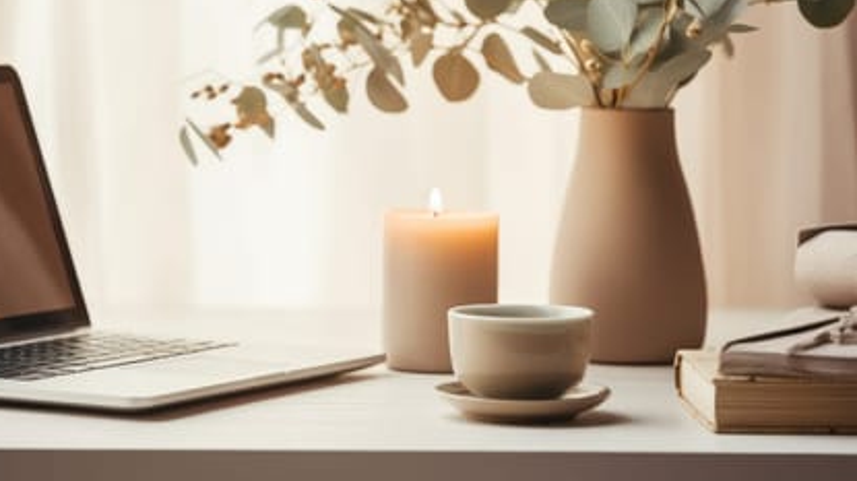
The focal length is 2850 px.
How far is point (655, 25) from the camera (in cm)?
196.4
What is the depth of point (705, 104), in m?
2.642
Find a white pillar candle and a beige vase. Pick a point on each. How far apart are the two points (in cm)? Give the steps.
White pillar candle: at (432, 279), depth ≈ 200.8 cm
Beige vase: at (630, 240), depth ≈ 203.5 cm
Difference in the image plane ≈ 14.5 cm
Depth difference = 203.5 - 200.8 = 2.7 cm
Total distance = √(difference in the image plane² + depth difference²) = √(14.5² + 2.7²) = 14.7 cm
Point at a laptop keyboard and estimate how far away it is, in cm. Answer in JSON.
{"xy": [56, 358], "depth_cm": 194.9}
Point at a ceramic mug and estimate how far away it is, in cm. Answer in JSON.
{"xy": [519, 347], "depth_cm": 179.1}
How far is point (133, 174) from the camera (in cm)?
264.0
